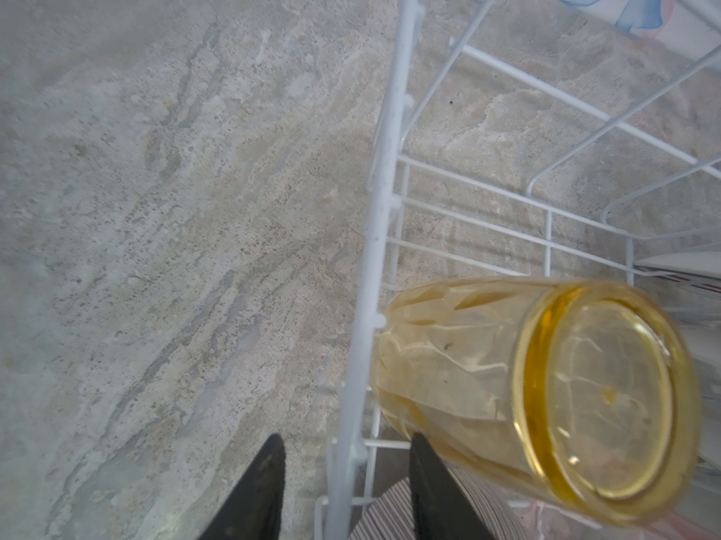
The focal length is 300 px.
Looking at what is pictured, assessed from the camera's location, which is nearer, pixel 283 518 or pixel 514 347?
pixel 514 347

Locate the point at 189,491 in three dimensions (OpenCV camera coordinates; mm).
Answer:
(-84, 102, 143)

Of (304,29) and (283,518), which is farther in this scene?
(304,29)

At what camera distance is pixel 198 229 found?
16.2cm

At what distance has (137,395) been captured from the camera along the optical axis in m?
0.142

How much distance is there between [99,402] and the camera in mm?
136

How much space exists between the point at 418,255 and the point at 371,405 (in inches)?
3.72

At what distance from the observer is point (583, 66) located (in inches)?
11.63

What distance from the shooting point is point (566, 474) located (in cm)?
7.6

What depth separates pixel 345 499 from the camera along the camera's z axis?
7.0 centimetres

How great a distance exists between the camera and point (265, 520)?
0.071m

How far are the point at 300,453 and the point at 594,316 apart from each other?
0.148 metres

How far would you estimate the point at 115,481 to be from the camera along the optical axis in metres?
0.134

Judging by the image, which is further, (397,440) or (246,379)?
(397,440)

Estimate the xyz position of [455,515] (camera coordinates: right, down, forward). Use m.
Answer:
(0.020, 0.048, 0.063)

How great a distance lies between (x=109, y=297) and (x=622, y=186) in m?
0.398

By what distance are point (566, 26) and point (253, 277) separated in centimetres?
35.4

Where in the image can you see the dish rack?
[383, 186]
